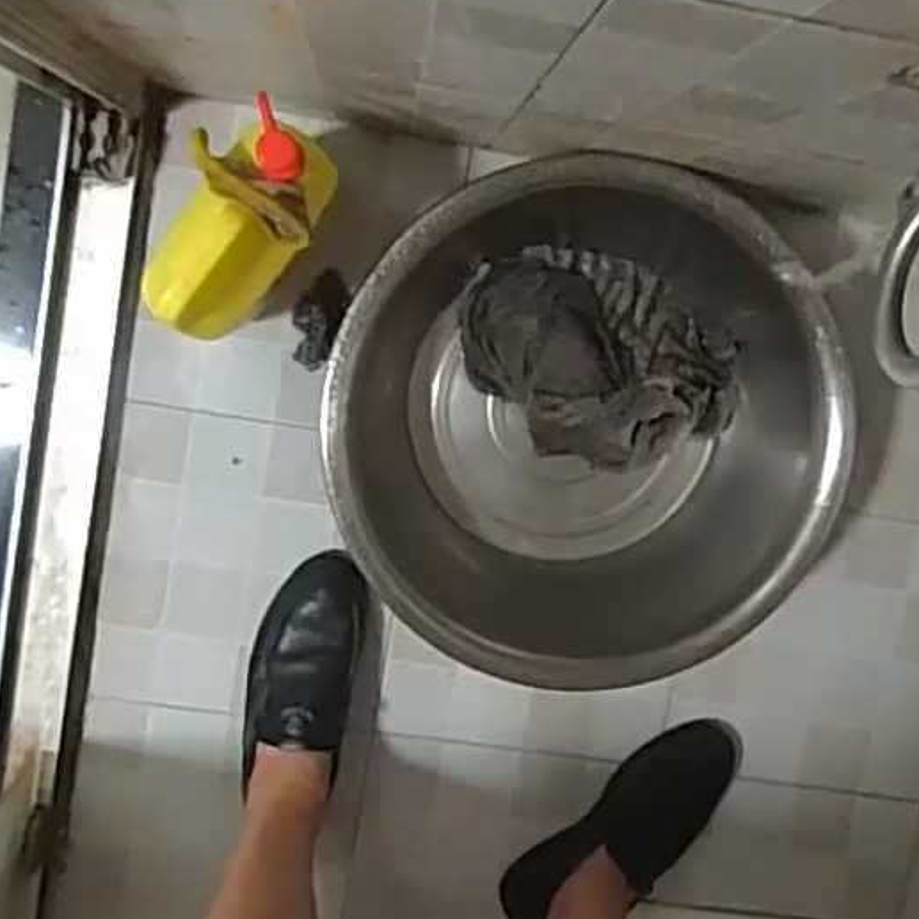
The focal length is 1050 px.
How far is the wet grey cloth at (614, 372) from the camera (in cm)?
103.8
